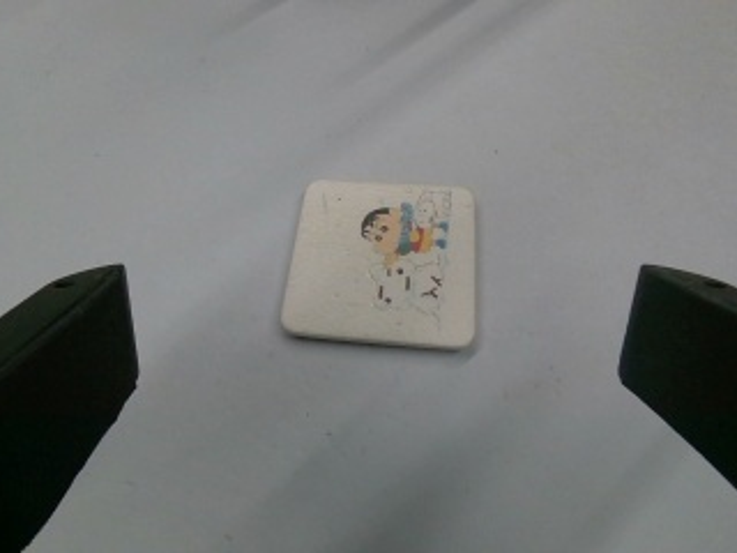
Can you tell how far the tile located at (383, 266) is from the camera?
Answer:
6.5 in
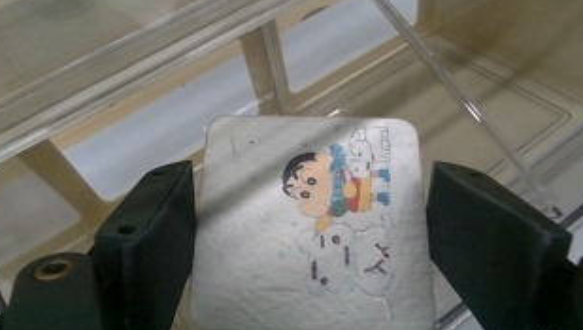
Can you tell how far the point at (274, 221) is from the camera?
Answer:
3.5 in
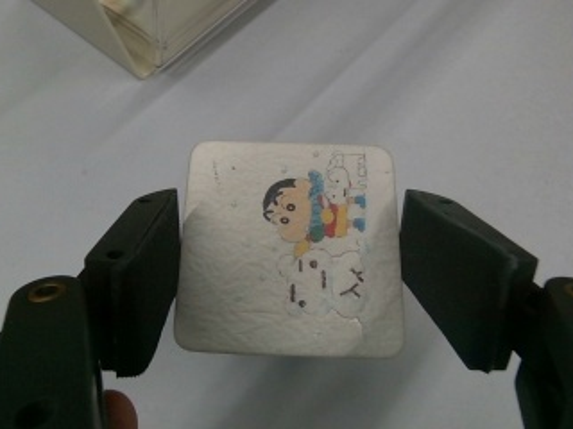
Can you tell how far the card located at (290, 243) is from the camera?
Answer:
3.6 in
